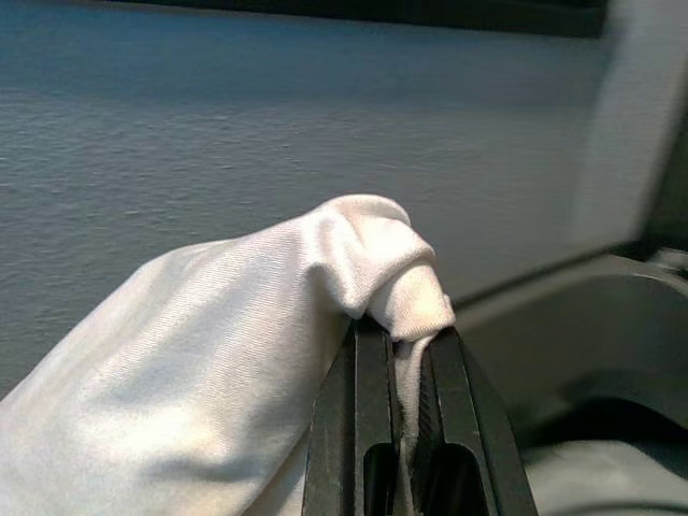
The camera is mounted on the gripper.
- Estimate the distance from the camera to pixel (253, 360). Answer in millimetres. Roughly is fine. Return JSON.
- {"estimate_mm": 86}
- Please give distance of pixel (104, 99) from pixel (251, 111). Answer in millimetres. Roughly is fine. Return JSON.
- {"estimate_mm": 76}
- Distance from pixel (363, 228) to pixel (253, 360), in millimetres? Roughly is fine. Return JSON.
- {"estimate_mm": 35}
- Which sits in front relative to the camera, pixel (262, 208) or pixel (501, 73)? Return JSON.
- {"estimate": "pixel (262, 208)"}
- From where this photo was taken, how far away is pixel (251, 111), in millimetres? Roughly is fine. Return JSON.
- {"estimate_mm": 258}
- Pixel (104, 99) and pixel (363, 228): which of them is farther from the lens? Return JSON.
- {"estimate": "pixel (104, 99)"}
